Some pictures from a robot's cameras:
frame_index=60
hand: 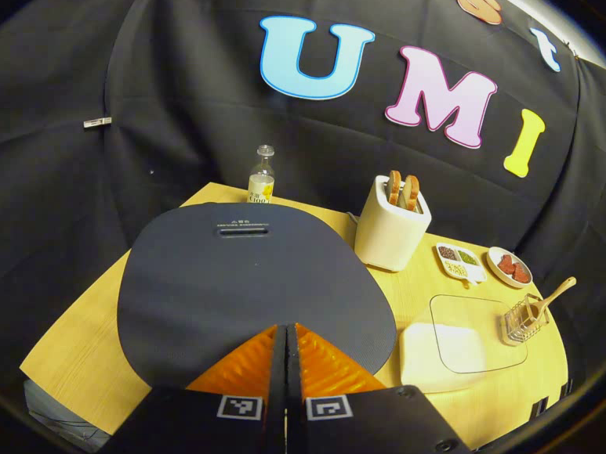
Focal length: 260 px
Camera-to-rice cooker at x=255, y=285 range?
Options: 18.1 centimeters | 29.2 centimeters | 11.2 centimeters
18.1 centimeters
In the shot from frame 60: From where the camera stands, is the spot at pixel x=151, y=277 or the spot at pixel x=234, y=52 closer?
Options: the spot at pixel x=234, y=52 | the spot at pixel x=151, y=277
the spot at pixel x=151, y=277
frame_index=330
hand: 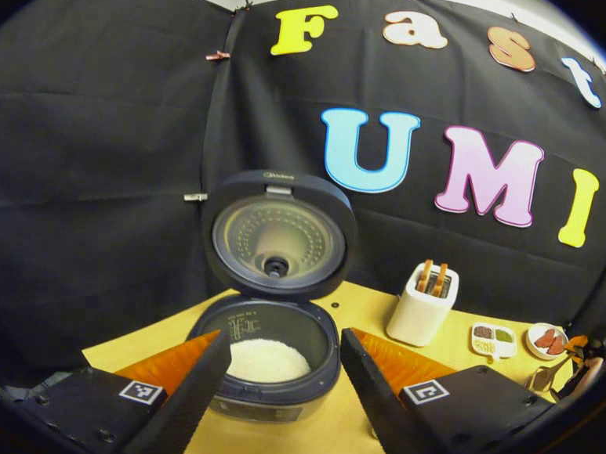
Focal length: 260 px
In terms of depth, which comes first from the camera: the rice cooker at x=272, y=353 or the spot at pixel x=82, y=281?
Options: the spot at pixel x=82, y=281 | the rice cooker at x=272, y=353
the rice cooker at x=272, y=353
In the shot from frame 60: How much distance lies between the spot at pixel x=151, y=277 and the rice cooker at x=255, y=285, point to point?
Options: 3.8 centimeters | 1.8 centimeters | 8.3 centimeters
8.3 centimeters
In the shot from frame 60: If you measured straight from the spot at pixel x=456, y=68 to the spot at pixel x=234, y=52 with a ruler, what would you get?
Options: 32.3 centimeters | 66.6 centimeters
66.6 centimeters
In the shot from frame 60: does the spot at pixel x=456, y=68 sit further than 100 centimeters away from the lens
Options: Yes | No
No
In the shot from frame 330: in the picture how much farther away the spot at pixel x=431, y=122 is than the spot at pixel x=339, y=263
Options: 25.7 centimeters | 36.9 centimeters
25.7 centimeters
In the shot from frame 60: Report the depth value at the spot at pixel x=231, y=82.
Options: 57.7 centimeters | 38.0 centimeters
57.7 centimeters
